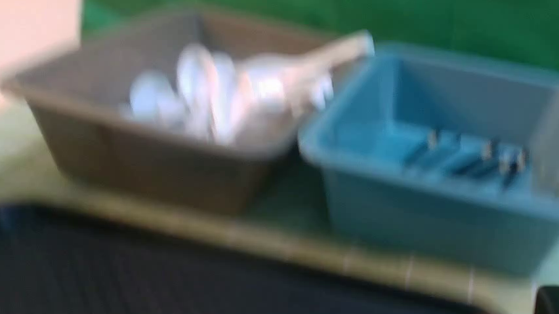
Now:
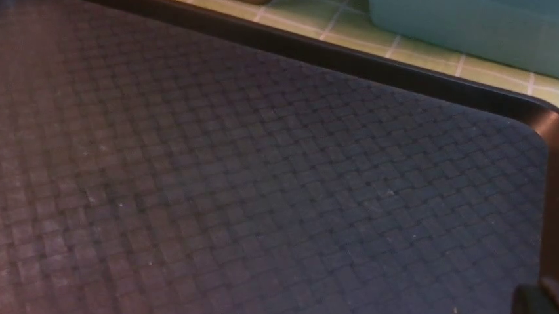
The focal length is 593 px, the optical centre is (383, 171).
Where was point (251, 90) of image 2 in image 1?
[228, 309]
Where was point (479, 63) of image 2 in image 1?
[427, 263]
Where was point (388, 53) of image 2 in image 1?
[345, 263]
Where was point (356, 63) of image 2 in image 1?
[320, 275]
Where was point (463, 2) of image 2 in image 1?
[408, 217]
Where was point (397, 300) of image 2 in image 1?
out of view
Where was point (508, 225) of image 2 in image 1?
out of view
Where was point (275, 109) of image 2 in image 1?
out of view
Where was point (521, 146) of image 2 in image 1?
out of view
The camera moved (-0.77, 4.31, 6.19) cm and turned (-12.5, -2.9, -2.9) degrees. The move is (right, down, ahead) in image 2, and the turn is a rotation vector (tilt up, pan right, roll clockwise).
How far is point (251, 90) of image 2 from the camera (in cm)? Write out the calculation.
In image 1: (228, 309)
Lens distortion: small
With the camera's turn undone = (228, 309) rotated by (12.5, 2.9, 2.9) degrees = (260, 169)
Shift in y = 169 - 90 = 79 px
Pixels from centre = 169 - 171 = -2 px
Depth = (focal length × move down - pixels from centre × move ahead) / shift = (593 × 4.31 - (-2) × 6.19) / 79 = (2555.83 - (-12.38)) / 79 = 2568.21 / 79 = 32.5 cm
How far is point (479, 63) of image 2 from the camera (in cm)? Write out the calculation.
In image 1: (427, 263)
Lens distortion: small
With the camera's turn undone = (427, 263) rotated by (12.5, 2.9, 2.9) degrees = (455, 136)
Shift in y = 136 - 63 = 73 px
Pixels from centre = 136 - 171 = -35 px
Depth = (focal length × move down - pixels from centre × move ahead) / shift = (593 × 4.31 - (-35) × 6.19) / 73 = (2555.83 - (-216.65)) / 73 = 2772.48 / 73 = 38.0 cm
